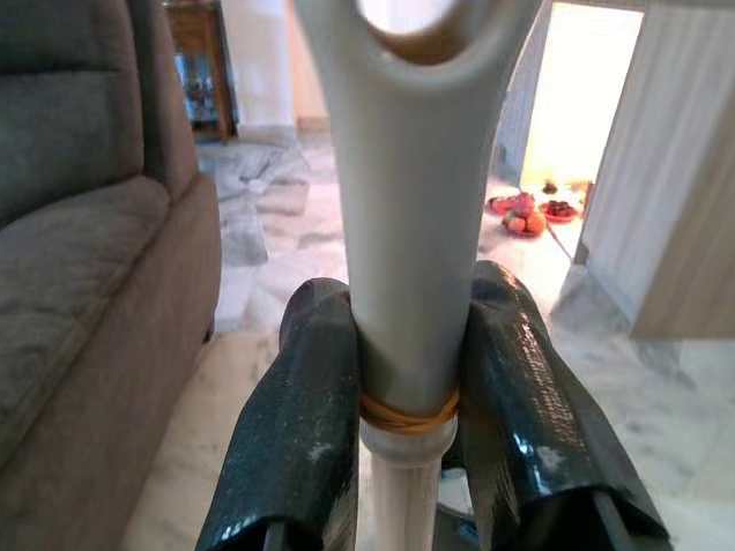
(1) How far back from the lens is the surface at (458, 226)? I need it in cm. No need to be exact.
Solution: 7cm
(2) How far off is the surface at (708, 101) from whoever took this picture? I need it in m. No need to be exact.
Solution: 0.98m
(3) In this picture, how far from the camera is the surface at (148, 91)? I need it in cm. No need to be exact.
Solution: 88cm
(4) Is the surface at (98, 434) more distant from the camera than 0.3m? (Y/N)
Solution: Y
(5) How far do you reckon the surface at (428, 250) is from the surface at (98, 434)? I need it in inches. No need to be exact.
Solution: 26in
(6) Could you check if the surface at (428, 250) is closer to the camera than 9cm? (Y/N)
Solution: Y
